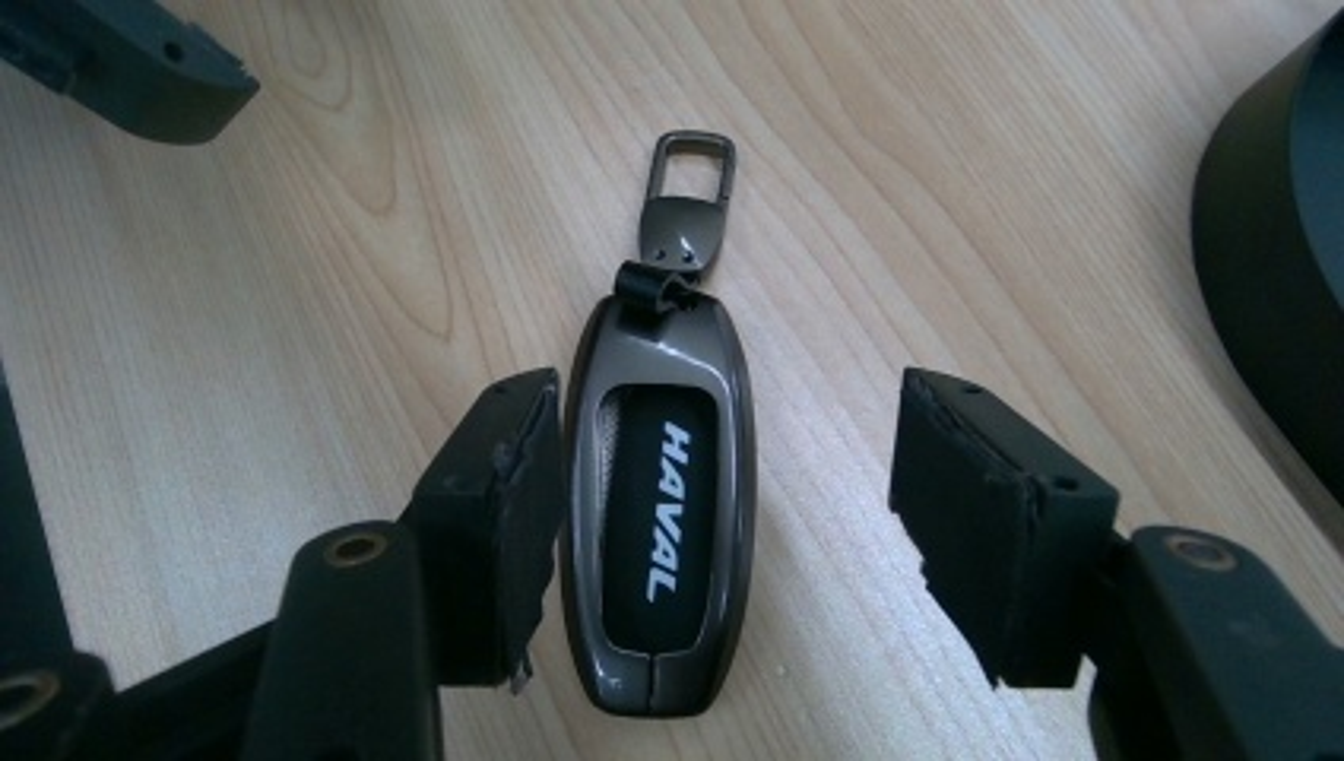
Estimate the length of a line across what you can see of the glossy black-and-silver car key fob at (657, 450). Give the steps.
Actual size: about 13.2 cm
Opposite edges: (657, 150), (657, 715)
Apparent size = 715 - 150 = 565 px
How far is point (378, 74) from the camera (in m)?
0.192
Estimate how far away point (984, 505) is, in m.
0.078
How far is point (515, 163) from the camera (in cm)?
18.3
